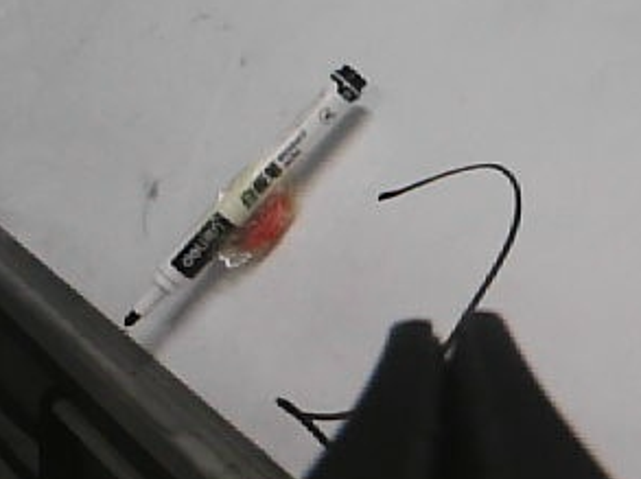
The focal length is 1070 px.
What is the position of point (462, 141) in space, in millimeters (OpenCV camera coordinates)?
(55, -38, 411)

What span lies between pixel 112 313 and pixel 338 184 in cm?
12.1

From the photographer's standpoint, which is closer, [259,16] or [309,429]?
[309,429]

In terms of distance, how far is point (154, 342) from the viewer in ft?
1.541

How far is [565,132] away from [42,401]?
0.355 m

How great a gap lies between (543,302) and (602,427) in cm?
4.9

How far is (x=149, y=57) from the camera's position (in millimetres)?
563

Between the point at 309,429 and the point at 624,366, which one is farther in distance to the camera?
the point at 309,429

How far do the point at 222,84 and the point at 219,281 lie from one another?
4.22 inches

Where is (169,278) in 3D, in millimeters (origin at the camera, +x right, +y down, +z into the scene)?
(-59, 15, 445)

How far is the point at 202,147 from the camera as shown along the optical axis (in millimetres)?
504

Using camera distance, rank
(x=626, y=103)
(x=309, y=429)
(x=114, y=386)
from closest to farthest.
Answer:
(x=626, y=103), (x=309, y=429), (x=114, y=386)

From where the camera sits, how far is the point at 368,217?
0.424 meters

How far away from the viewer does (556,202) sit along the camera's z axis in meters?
0.372

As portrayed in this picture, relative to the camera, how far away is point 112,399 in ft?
1.568

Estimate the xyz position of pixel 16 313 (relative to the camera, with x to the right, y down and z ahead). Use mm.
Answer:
(-148, 35, 565)

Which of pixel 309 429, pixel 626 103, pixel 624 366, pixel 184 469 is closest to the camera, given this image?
pixel 624 366

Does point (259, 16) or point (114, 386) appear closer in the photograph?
point (114, 386)

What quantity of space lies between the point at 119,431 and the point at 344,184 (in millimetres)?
171

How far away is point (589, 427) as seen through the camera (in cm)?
33.1

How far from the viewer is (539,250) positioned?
1.210 feet

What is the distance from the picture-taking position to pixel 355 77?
437 mm

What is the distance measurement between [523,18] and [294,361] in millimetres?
161
